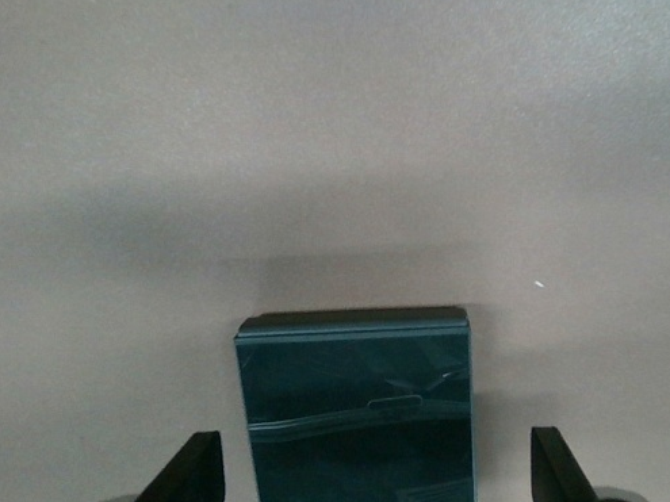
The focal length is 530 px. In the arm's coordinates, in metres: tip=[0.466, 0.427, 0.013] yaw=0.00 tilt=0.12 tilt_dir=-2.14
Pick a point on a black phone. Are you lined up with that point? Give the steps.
Black phone: at (358, 430)
Going straight down, the gripper lands at: (377, 438)
Gap right in the image ≈ -0.006 m
Gap up in the image ≈ 0.003 m
Image right, in the arm's axes = (cos(yaw), sin(yaw)) = (cos(0.00), sin(0.00)) = (1.000, 0.000)
Image up, in the arm's axes = (-sin(yaw), cos(yaw)) = (0.000, 1.000)
Move = gap right · image right + gap up · image up = -0.006 · (1.000, 0.000) + 0.003 · (0.000, 1.000) = (-0.006, 0.003) m
New position = tip + move = (0.466, 0.427) + (-0.006, 0.003) = (0.460, 0.430) m
Distance to move = √((-0.006)² + 0.003²) = 0.007 m
Lined up (within 0.02 m)? 0.007 < 0.02, so yes
